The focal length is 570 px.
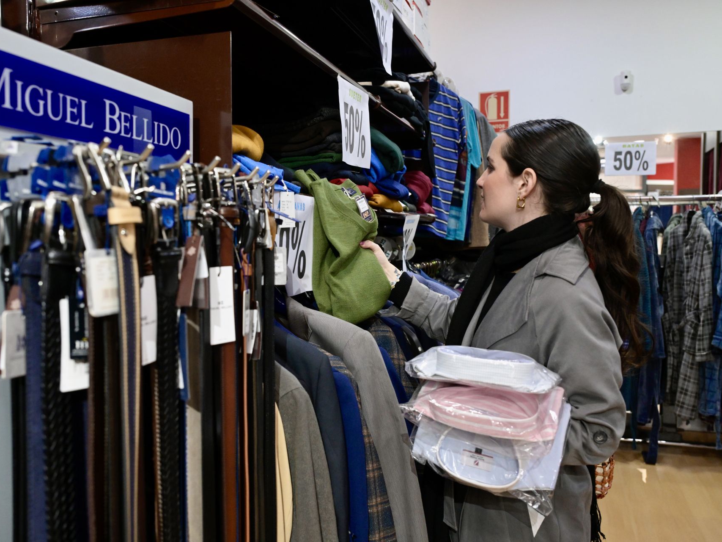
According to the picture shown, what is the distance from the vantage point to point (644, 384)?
13.4ft

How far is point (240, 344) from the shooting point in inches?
35.4

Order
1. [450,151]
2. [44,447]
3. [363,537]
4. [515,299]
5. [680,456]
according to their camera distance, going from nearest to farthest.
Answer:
[44,447]
[363,537]
[515,299]
[450,151]
[680,456]

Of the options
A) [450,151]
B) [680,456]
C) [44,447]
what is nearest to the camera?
[44,447]

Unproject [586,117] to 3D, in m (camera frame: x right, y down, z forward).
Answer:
(1.87, -1.28, 4.75)

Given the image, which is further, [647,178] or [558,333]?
[647,178]

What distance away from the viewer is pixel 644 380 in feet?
13.4

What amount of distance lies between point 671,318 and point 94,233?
168 inches

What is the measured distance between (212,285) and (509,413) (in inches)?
26.6

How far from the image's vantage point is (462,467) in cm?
120

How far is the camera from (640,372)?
4.08 m

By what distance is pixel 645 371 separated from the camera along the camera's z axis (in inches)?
160

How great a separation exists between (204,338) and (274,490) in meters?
0.34

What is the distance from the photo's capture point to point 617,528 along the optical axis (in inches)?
126

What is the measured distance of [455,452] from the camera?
122 centimetres

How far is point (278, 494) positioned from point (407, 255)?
148 centimetres

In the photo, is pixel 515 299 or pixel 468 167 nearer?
pixel 515 299

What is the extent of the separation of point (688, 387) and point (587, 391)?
325 cm

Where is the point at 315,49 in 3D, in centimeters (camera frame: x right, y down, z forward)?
(-19, -90, 228)

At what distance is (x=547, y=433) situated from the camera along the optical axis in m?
1.15

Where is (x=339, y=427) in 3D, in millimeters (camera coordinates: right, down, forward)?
(-46, 333, 1206)

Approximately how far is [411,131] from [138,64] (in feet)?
4.85
